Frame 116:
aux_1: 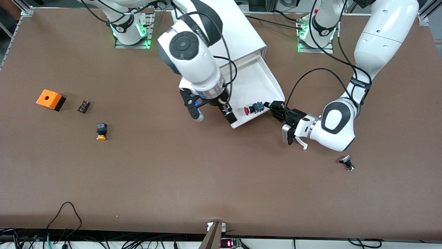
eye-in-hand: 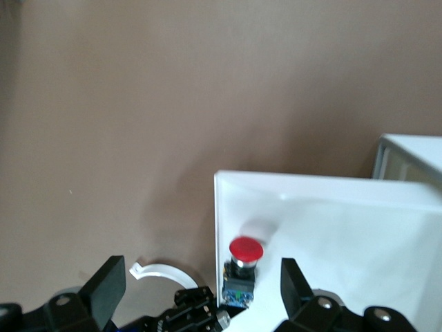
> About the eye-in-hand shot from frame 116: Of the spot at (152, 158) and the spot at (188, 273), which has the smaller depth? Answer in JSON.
{"value": "spot at (152, 158)"}
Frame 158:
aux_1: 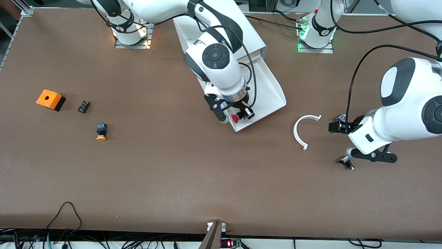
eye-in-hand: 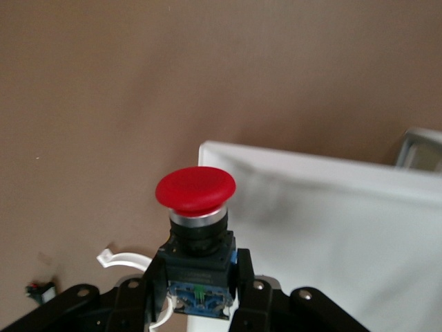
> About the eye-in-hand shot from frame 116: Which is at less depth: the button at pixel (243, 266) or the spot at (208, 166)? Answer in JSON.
{"value": "button at pixel (243, 266)"}
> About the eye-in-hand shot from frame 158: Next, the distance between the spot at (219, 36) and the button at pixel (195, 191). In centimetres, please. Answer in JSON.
{"value_cm": 27.7}
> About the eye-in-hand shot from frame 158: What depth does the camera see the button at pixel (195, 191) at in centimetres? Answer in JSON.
{"value_cm": 12.3}
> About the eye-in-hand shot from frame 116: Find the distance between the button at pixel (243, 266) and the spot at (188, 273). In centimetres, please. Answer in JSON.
{"value_cm": 27.0}
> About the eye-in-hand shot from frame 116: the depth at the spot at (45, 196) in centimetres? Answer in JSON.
{"value_cm": 54.4}
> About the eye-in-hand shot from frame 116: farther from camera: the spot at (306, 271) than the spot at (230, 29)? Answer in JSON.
{"value": false}
